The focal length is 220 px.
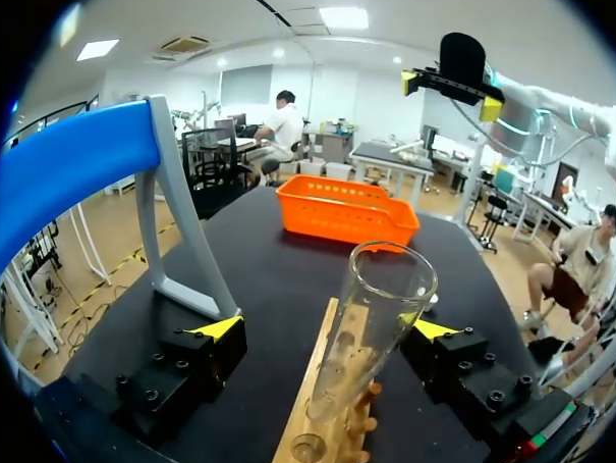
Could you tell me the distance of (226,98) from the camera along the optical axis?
498.6cm

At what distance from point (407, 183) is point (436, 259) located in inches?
158.42

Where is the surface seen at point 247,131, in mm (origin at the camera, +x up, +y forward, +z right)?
(2094, 4055, -1273)

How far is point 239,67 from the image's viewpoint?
14.678 ft

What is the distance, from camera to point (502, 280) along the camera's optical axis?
1.436 metres

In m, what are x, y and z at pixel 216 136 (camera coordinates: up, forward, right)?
(0.804, 1.582, -0.779)

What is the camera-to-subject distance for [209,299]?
0.882ft

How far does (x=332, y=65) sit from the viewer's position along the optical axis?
13.065ft

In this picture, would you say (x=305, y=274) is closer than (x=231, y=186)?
Yes

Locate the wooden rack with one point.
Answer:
(292, 438)

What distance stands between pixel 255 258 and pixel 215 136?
1624 millimetres

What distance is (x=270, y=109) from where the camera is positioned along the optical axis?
192.03 inches

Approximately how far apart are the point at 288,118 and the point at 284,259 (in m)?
2.276

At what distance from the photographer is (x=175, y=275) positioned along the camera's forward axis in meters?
0.315

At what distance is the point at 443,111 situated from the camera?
3840 millimetres

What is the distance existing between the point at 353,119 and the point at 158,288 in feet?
16.887

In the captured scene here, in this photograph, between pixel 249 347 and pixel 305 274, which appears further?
pixel 305 274

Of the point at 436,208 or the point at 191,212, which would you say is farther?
the point at 436,208
